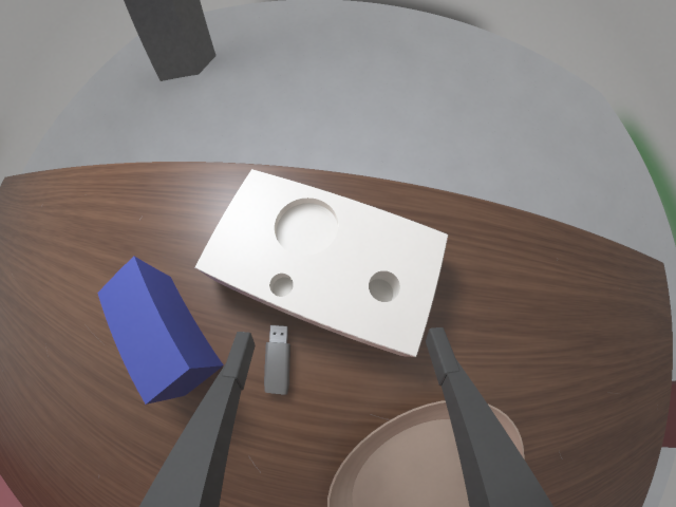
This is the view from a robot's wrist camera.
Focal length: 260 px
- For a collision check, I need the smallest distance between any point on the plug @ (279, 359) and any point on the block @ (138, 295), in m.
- 0.033 m
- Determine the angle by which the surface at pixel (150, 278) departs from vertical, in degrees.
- 0 degrees
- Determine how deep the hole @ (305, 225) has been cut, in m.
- 0.007 m
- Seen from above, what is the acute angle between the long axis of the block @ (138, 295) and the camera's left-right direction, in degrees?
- 49 degrees
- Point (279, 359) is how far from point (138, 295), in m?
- 0.103 m
